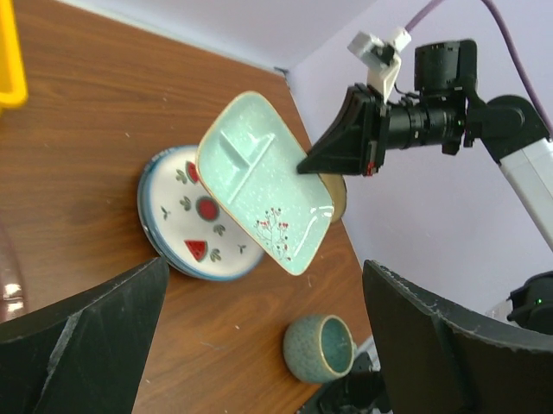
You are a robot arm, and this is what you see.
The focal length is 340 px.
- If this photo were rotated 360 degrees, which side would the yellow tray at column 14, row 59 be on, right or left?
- Left.
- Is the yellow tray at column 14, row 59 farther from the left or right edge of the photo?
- Right.
